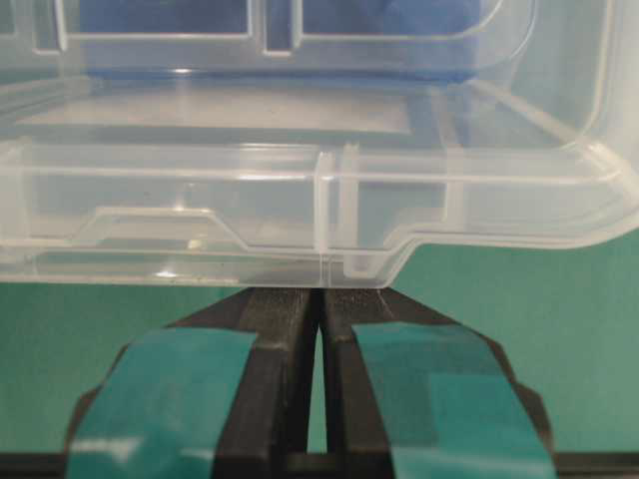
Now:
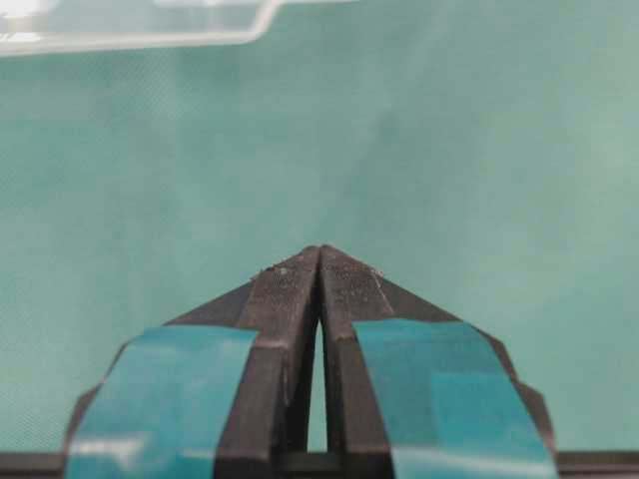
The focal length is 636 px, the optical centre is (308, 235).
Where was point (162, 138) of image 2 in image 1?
out of view
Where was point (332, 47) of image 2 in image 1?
out of view
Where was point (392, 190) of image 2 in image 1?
out of view
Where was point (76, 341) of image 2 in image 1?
out of view
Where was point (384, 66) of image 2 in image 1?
out of view
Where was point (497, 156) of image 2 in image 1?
out of view
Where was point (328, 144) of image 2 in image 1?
out of view
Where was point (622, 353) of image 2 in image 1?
out of view
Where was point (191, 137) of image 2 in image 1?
out of view
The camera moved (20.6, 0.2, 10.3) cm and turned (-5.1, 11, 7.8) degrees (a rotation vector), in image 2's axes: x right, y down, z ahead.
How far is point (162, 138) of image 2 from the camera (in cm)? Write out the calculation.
Match in image 1: out of view, so can't triangulate
Depth ≈ 21.6 cm
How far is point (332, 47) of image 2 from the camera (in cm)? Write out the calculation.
Match in image 1: out of view, so can't triangulate
Depth ≈ 21.4 cm
